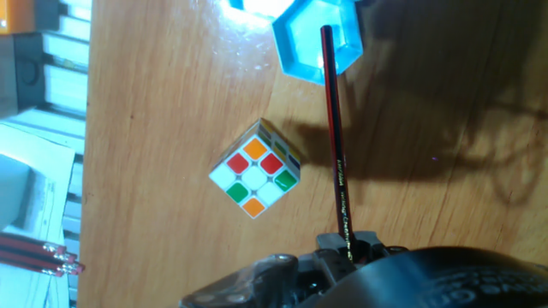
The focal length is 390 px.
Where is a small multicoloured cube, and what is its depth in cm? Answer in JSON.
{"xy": [255, 174], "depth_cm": 31.7}
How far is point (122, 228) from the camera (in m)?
0.404
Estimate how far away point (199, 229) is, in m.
0.402
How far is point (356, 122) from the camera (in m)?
0.356
